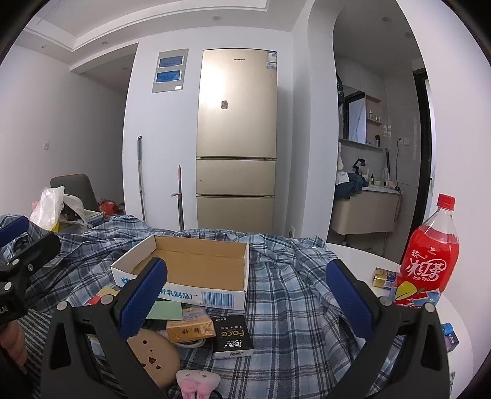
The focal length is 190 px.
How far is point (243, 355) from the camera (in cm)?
17.6
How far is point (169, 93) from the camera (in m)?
1.49
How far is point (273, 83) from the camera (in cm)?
106.4
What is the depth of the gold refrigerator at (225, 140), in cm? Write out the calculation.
Actual span ≈ 50.8 cm
Endpoints: (197, 139), (276, 142)
Span in pixels = √((276 − 197)² + (142 − 139)²) = 79 px
Distance from the camera = focal length × actual span / span in pixels = 190 × 50.8 / 79 = 122.2 cm
